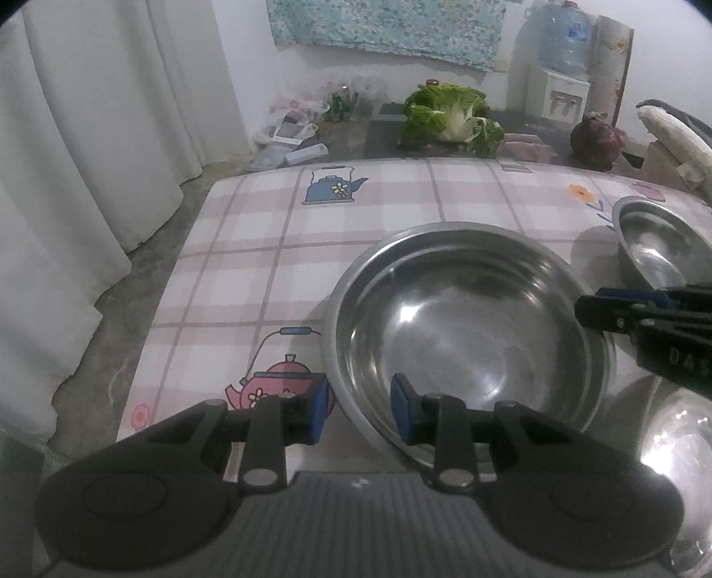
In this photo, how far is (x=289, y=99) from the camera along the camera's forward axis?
1.551 metres

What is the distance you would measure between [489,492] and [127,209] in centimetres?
133.1

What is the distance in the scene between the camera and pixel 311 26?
4.271ft

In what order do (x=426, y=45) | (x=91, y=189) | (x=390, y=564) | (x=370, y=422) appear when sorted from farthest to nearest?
1. (x=426, y=45)
2. (x=91, y=189)
3. (x=370, y=422)
4. (x=390, y=564)

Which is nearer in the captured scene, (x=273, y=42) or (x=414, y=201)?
(x=414, y=201)

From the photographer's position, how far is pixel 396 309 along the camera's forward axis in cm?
21.3

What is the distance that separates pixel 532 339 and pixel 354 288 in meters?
0.119

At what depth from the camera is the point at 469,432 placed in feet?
0.257

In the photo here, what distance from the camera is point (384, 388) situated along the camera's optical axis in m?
0.185

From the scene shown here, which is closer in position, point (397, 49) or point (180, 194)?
point (180, 194)

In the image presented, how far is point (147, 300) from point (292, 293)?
930 mm

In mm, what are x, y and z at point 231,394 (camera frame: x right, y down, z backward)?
(-86, 62, -207)

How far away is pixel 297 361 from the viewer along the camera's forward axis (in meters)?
0.220

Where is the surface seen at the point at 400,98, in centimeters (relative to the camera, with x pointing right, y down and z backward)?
(23.8, -117.7, -164.5)

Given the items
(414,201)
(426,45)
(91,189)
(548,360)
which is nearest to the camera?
(548,360)

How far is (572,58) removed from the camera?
1.063m

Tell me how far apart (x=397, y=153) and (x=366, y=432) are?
44.7 cm

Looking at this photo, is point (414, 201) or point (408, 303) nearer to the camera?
point (408, 303)

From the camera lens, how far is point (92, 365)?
0.790 meters

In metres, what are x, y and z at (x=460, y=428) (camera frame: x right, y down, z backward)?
(0.027, 0.033, -0.081)

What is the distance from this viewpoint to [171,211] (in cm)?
120.2

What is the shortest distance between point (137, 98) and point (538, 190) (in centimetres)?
138.7

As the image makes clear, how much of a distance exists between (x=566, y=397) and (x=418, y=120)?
1.436 ft
